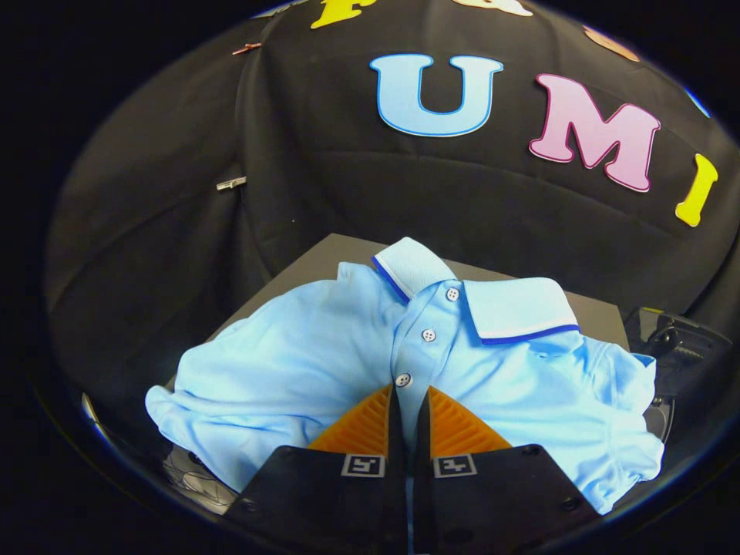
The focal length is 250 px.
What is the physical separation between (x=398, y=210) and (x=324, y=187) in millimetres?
232

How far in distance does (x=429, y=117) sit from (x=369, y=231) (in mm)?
412

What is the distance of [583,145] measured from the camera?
1.143 ft

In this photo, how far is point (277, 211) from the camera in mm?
767

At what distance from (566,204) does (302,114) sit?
758mm

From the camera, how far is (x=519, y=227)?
570 mm

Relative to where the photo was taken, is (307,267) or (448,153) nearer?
(307,267)

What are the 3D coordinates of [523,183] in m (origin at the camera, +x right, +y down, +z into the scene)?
(0.358, -0.273, 0.492)

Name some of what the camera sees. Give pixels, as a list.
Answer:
- polo shirt (300, 362)

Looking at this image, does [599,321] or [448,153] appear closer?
[599,321]

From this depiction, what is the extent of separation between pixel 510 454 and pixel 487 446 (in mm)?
15

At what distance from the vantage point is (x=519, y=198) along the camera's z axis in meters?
0.521

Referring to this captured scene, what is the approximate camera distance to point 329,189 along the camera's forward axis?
69.3cm

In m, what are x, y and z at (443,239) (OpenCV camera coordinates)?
(0.203, -0.125, 0.680)

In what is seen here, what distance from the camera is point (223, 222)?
695mm

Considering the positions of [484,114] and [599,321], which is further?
[484,114]

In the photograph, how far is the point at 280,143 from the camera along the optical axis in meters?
0.625

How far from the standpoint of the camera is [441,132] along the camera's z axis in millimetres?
486
